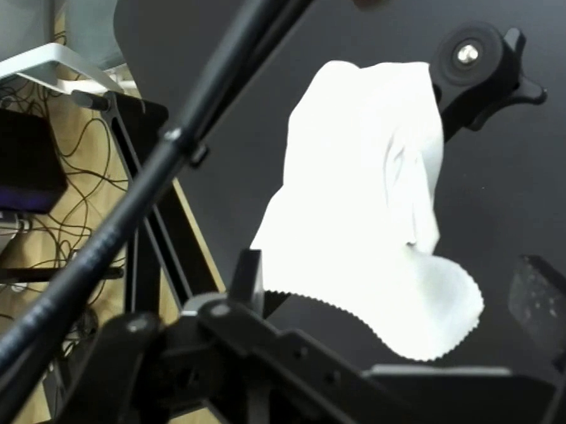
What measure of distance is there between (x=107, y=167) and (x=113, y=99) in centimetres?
185.6

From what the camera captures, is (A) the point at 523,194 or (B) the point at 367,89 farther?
(A) the point at 523,194

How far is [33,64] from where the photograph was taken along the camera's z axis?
118.5 centimetres

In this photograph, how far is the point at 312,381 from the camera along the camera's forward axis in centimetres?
8.3

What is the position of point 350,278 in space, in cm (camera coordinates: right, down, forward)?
(2.4, 2.4, 16.3)

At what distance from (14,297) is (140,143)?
2316mm

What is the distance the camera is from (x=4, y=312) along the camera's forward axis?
2339 mm

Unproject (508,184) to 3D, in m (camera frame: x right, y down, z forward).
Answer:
(0.186, -0.023, 0.376)

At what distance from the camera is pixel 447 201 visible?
406mm

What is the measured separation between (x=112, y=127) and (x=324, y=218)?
280 mm

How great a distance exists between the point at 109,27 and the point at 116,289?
109.3 centimetres

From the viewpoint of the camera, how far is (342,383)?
0.273 feet

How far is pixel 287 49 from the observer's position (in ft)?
1.746

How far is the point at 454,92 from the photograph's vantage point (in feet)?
0.584

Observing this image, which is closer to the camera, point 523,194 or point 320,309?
point 523,194

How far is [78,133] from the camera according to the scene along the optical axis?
90.44 inches

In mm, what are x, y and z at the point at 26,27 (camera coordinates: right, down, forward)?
(-790, -570, 1473)

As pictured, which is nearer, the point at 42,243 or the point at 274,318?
the point at 274,318

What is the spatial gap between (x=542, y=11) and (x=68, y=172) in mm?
2324

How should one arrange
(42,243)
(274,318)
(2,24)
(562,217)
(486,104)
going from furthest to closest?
(42,243) > (2,24) > (274,318) > (562,217) > (486,104)

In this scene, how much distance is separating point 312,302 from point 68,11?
1.432 m

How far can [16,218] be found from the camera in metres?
2.364

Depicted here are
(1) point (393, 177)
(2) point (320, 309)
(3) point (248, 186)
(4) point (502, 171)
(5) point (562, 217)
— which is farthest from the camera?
(3) point (248, 186)
